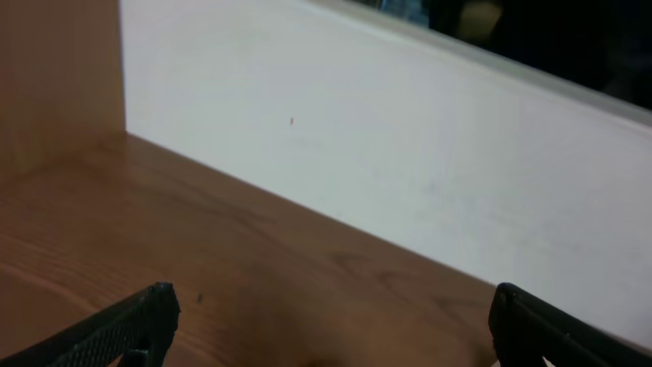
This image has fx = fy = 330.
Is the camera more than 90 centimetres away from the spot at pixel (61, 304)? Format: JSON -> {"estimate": false}
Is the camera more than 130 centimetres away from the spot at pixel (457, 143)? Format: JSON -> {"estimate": false}
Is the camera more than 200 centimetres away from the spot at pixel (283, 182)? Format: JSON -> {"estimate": false}
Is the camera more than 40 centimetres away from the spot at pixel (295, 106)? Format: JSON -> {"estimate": true}
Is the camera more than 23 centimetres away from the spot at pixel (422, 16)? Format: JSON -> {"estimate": true}
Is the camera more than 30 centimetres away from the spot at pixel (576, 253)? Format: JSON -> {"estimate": true}
